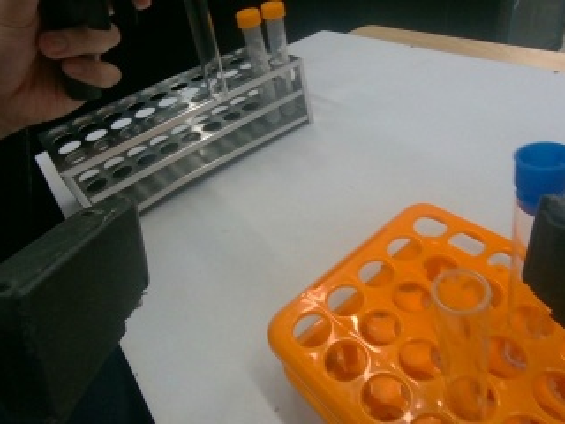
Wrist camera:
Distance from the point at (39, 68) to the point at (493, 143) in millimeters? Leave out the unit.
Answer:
375
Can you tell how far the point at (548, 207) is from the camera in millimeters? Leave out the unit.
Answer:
74
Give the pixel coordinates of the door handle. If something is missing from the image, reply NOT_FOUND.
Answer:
NOT_FOUND
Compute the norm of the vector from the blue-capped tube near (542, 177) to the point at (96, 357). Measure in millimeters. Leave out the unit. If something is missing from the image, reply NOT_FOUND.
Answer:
121
